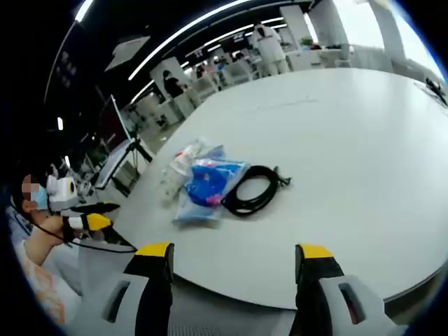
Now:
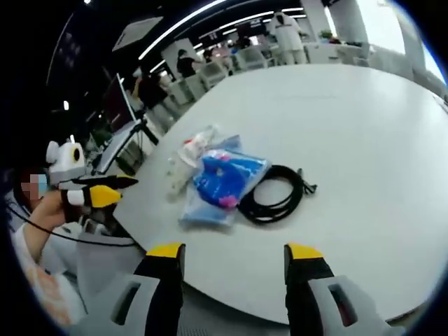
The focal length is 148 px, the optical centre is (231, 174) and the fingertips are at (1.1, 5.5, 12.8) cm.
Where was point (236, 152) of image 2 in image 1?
[220, 160]
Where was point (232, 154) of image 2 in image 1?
[216, 161]
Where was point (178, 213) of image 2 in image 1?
[172, 216]
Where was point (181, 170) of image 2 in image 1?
[173, 178]
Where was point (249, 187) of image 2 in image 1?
[231, 186]
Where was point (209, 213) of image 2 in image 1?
[199, 212]
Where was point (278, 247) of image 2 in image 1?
[260, 235]
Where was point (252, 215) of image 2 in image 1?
[235, 210]
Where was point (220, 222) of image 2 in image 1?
[208, 218]
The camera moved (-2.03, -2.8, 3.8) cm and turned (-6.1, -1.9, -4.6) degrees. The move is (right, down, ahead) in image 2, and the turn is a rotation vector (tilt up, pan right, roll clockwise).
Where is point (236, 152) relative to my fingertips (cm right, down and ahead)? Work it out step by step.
In image 1: (220, 160)
Lens distortion: small
Corrected for the turn = (220, 160) rotated by (6.1, 1.9, 4.6) degrees = (227, 143)
Shift in x = 227 - 236 = -9 px, too small to triangulate
Estimated depth: about 31.8 cm
Right of the camera: about 1.2 cm
Down from the camera: about -4.6 cm
From the fingertips = (right, down, depth) - fingertips = (1.2, -4.6, 31.8) - (1.1, 5.5, 12.8) = (0.1, -10.1, 19.0) cm
Between the fingers? no
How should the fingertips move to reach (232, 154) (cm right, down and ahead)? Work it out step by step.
In image 1: (216, 161)
Lens distortion: too large to triangulate
Estimated depth: about 30.9 cm
Right of the camera = (x - centre x) * depth / focal length = (232 - 231) * 30.9 / 148 = 0.2 cm
Down from the camera = (y - centre y) * depth / focal length = (154 - 174) * 30.9 / 148 = -4.2 cm
From the fingertips = (right, down, depth) - fingertips = (0.2, -4.2, 30.9) - (1.1, 5.5, 12.8) = (-0.9, -9.7, 18.1) cm
Between the fingers? no
